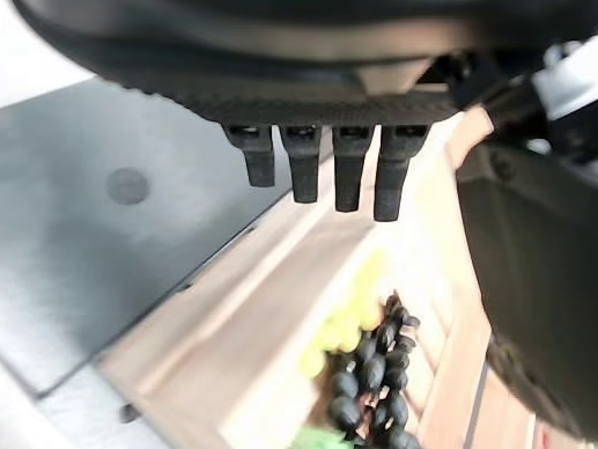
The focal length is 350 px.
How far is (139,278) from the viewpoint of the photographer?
0.236 meters

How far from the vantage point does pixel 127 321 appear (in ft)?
0.752

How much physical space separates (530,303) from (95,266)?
0.224 m

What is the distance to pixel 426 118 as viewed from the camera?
7.4cm

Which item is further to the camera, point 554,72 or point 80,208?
point 80,208

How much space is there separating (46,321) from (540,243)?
0.767 feet

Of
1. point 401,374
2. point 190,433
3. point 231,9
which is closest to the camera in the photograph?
point 231,9

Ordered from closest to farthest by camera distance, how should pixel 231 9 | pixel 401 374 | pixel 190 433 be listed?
pixel 231 9, pixel 190 433, pixel 401 374

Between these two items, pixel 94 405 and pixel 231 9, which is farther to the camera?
pixel 94 405

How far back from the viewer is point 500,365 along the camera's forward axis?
112mm

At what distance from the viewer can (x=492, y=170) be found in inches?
3.04

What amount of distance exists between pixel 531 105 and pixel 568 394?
0.075 m

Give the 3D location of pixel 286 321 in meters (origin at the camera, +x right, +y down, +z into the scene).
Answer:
(-0.006, 0.048, 0.173)

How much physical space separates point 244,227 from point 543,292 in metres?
0.243

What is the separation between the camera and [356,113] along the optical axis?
75 mm

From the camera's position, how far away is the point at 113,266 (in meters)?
0.226

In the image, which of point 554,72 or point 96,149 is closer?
point 554,72

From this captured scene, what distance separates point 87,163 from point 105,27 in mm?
190

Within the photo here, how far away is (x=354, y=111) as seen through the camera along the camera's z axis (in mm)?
74

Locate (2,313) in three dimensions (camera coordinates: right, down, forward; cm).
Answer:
(-15.1, 4.6, 18.9)

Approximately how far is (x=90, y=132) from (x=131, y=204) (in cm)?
4.8

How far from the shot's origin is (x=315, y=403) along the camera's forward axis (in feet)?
0.972

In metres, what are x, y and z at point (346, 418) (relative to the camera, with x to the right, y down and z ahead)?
(0.039, 0.157, 0.279)
